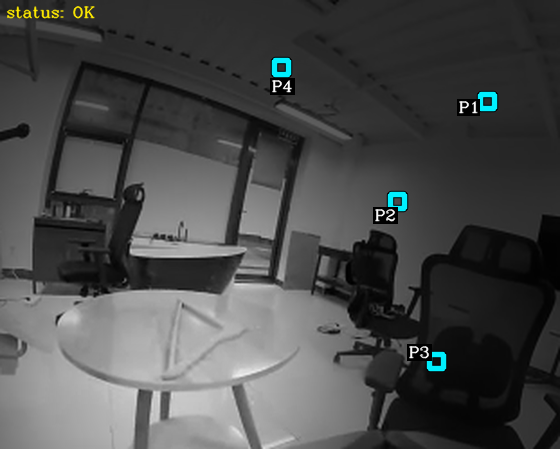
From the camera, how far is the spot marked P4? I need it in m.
About 4.66 m from the camera.
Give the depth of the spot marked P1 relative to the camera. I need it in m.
Around 3.30 m.
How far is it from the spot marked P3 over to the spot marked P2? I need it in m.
My estimate is 4.85 m.
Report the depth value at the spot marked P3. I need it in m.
Its depth is about 0.89 m.
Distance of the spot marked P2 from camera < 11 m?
Yes
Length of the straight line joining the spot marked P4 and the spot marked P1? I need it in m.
It's about 3.30 m.
